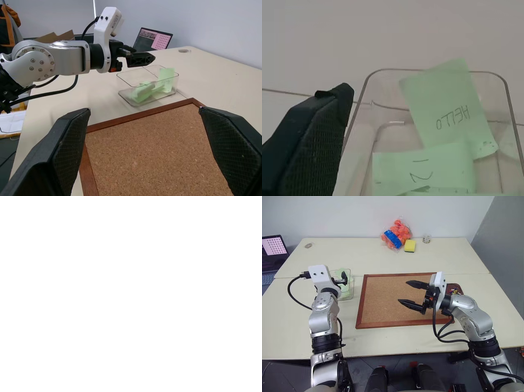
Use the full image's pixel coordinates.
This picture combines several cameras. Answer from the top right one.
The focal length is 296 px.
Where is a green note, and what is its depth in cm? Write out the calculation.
Pixel: (448, 114)
Opposite edges: (416, 127), (481, 103)
Size in the image = √((481 - 416)² + (127 - 103)²) = 69 px
True size ≈ 5.0 cm
Distance = focal length · true size / size in the image = 296 · 5.0 / 69 = 21.4 cm
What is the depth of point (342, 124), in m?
0.091
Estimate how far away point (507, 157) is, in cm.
21.4
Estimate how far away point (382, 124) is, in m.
0.229
